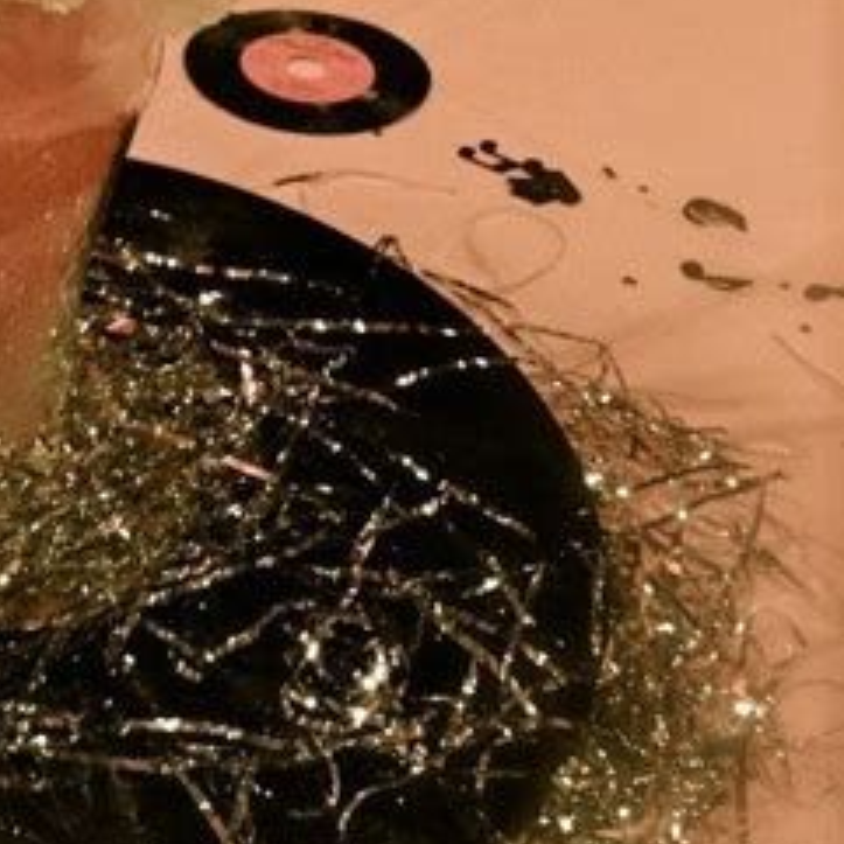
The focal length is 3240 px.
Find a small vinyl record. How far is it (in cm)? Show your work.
Pixel: (306, 71)
Edge pixels: (187, 57), (429, 85)
Size in the image = √((429 − 187)² + (85 − 57)²) = 244 px
Physical size ≈ 8.3 cm
Distance = focal length × physical size / size in the image = 3240 × 8.3 / 244 = 110.2 cm
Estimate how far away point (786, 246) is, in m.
1.024
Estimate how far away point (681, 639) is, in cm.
85.6
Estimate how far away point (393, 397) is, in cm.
91.9
